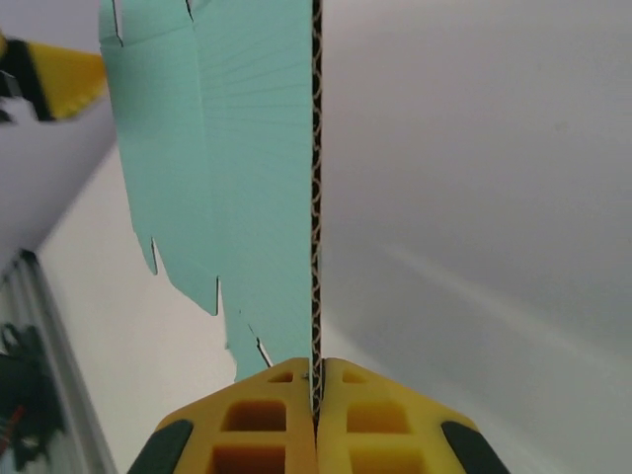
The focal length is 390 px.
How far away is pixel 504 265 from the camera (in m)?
0.244

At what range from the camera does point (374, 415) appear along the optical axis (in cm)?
7.2

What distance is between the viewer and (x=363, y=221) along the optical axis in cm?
31.7

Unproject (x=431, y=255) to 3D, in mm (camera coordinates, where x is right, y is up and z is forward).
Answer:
(80, -13, 274)

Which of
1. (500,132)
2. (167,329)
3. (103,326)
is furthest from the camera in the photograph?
(103,326)

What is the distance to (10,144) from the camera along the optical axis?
1.968ft

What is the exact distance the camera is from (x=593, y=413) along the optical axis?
0.192 meters

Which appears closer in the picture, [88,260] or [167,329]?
[167,329]

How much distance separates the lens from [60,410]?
1.418 feet

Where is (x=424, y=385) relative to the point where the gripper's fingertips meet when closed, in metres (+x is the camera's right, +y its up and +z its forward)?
(0.065, -0.058, 0.147)

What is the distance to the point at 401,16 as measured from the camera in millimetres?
398

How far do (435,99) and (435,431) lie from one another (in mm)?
317

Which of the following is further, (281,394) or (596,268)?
(596,268)

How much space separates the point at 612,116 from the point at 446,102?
0.117 m

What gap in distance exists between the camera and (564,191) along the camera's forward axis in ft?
0.796

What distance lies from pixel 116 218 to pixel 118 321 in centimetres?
17.7

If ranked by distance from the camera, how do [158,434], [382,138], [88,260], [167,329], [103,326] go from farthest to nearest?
[88,260] > [103,326] > [167,329] > [382,138] > [158,434]

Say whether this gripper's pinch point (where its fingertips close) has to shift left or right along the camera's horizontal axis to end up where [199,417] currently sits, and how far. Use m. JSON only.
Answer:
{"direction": "left", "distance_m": 0.021}

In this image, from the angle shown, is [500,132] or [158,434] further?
[500,132]

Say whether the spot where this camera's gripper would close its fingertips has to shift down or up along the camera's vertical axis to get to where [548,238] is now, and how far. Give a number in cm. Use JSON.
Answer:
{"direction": "up", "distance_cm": 3.4}

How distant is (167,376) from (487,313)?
29.5 cm

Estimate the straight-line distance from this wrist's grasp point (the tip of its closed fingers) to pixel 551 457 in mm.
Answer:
172

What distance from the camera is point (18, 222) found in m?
0.655

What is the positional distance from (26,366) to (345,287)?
0.439m

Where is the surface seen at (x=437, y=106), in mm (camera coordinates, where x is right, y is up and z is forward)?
(101, 110, 325)

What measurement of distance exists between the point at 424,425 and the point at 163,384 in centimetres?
36.3

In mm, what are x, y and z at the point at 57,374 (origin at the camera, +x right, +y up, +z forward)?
(-315, -167, 462)
